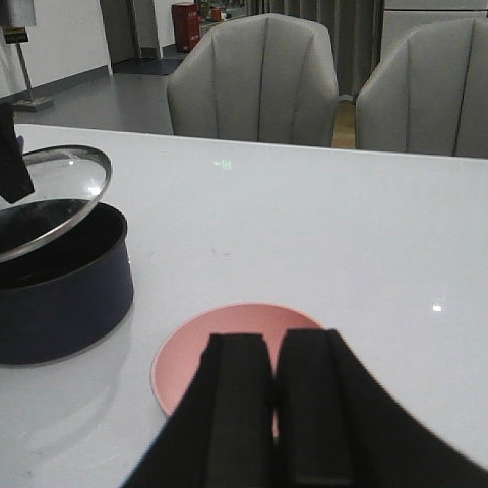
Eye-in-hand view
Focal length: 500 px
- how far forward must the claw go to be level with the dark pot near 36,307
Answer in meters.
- Approximately 0.261 m.
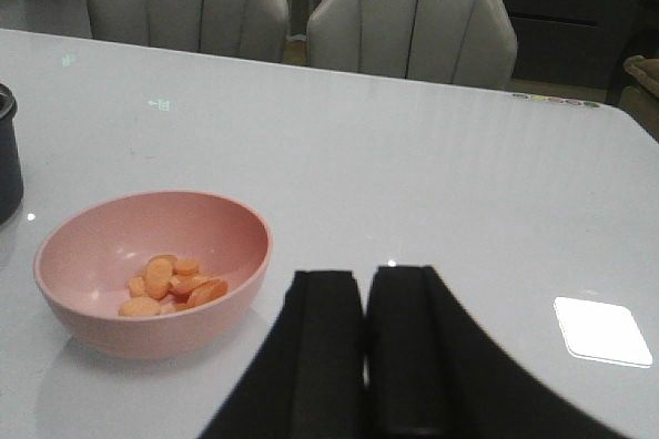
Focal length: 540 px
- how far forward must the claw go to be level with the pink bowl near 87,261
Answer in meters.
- Approximately 0.204 m.
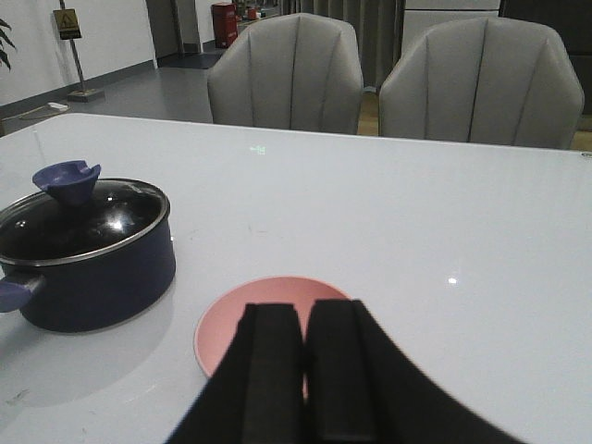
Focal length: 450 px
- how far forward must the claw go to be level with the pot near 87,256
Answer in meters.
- Approximately 0.260 m.
